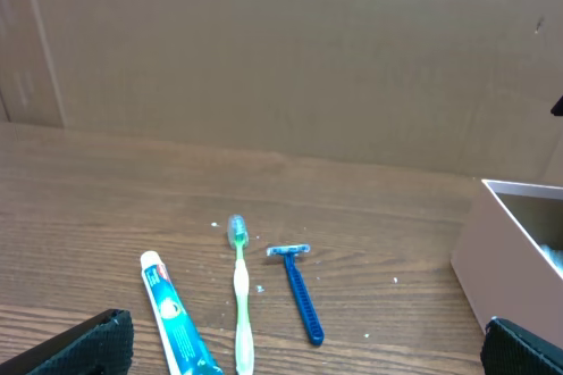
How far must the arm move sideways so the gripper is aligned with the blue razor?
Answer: left: 17 mm
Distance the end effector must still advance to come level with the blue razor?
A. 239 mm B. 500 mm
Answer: A
